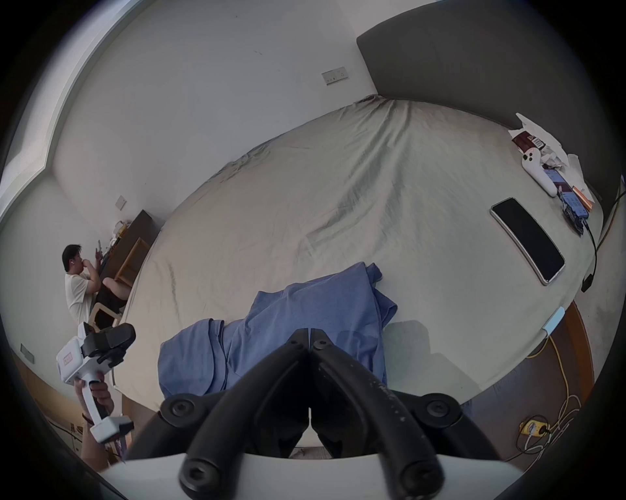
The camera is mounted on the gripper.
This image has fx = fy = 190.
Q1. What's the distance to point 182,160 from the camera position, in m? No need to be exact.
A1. 1.11 m.

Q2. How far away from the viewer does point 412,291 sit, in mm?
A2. 209 mm.

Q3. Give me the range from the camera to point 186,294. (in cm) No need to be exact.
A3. 41 cm.

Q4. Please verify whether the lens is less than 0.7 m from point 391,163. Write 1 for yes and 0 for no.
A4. 1

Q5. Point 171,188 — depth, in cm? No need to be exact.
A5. 124 cm.

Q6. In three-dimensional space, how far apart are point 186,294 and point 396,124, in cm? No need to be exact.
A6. 87 cm.

